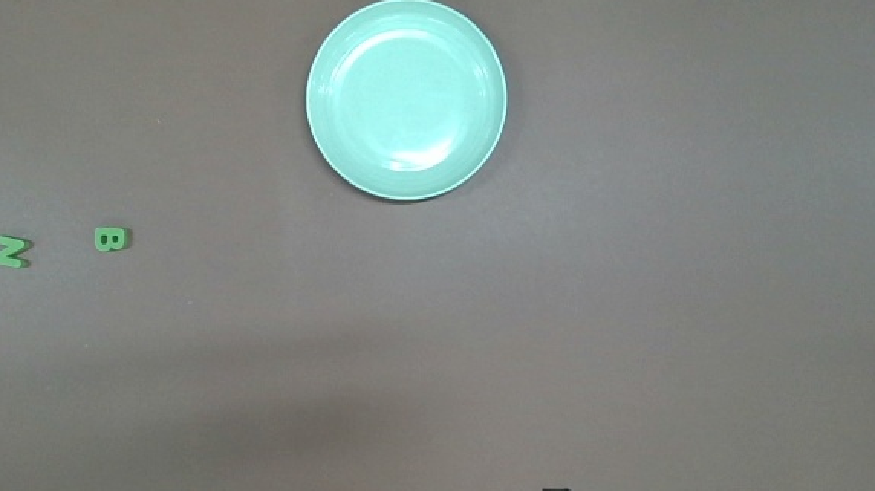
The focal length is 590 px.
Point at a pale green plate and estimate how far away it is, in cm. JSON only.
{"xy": [406, 100], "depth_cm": 59.7}
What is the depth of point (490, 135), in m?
0.585
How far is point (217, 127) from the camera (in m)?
0.607
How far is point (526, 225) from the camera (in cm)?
60.9
